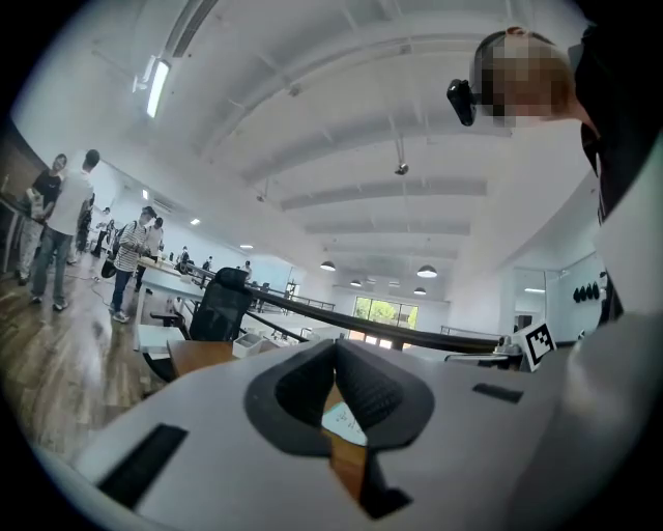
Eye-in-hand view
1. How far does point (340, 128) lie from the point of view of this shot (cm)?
Roughly 205.6 centimetres
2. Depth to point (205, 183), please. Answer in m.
Roughly 2.961 metres
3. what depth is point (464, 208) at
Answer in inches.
Roughly 113.6 inches
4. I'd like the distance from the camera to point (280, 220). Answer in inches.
Roughly 197.1 inches
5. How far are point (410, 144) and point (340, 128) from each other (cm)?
Roughly 118.1 centimetres
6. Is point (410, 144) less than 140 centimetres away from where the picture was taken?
No
